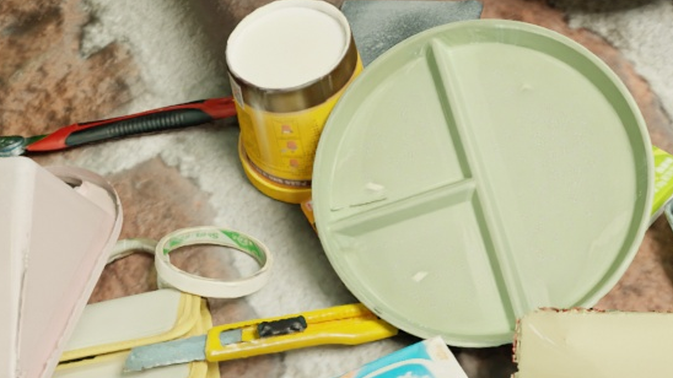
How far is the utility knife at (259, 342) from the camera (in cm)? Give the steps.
Opposite edges: (126, 358), (390, 324)
Real size across the view ~ 18.0 cm
Size in pixels = sqrt((390 - 126)**2 + (358 - 324)**2) = 266 px
Focal length ~ 1130 px
Depth = focal length * real size / size in pixels = 1130 * 18.0 / 266 = 76.5 cm
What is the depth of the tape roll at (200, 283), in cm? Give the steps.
Opposite edges: (153, 262), (272, 262)
Real size across the view ~ 8.7 cm
Size in pixels = 272 - 153 = 119 px
Depth = focal length * real size / size in pixels = 1130 * 8.7 / 119 = 82.6 cm
